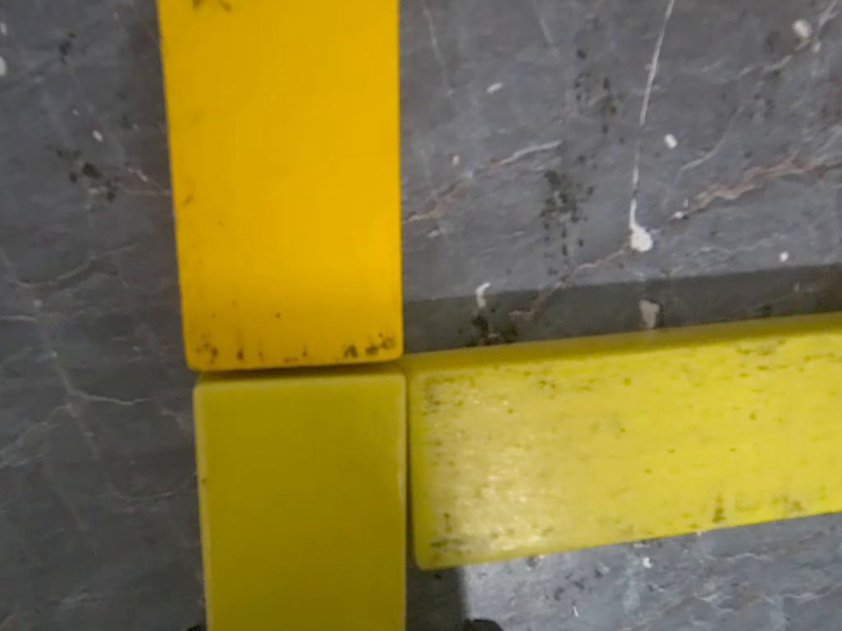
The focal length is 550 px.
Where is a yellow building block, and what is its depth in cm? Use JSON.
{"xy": [301, 444], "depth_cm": 7.6}
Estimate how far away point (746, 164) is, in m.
0.09
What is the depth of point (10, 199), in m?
0.08
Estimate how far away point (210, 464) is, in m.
0.07
